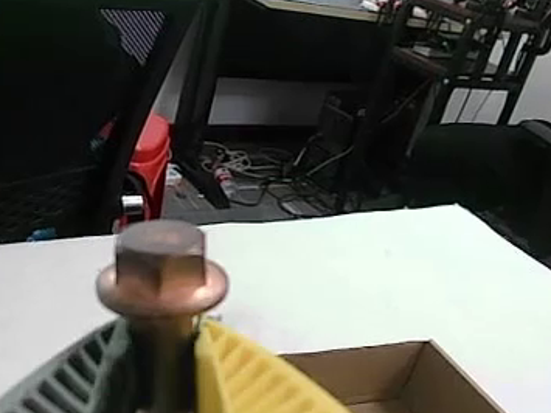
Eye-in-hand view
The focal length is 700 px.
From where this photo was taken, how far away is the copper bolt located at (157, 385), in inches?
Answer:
About 4.6 inches.
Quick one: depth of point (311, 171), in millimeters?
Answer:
Estimated at 2553 millimeters.
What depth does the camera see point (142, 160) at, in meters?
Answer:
That's 1.453 meters.
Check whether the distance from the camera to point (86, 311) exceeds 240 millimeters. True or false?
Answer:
true
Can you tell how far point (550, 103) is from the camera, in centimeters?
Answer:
About 258.7 centimeters.
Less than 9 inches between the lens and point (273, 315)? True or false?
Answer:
false
